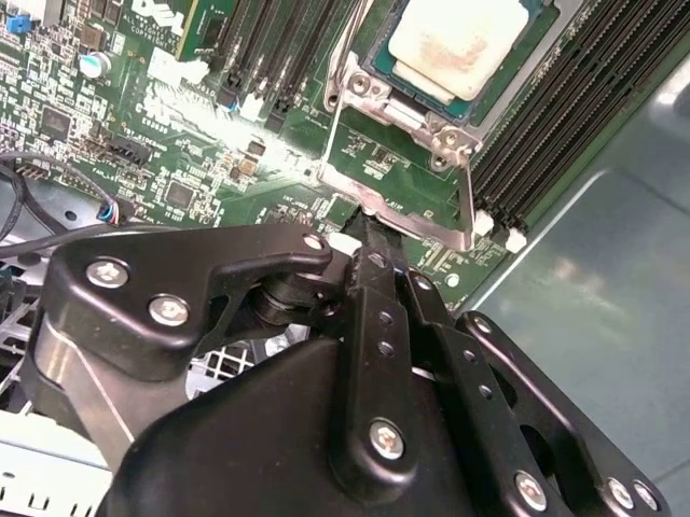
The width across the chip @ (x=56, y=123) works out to one centimetre.
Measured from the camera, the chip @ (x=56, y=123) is eighteen centimetres away.
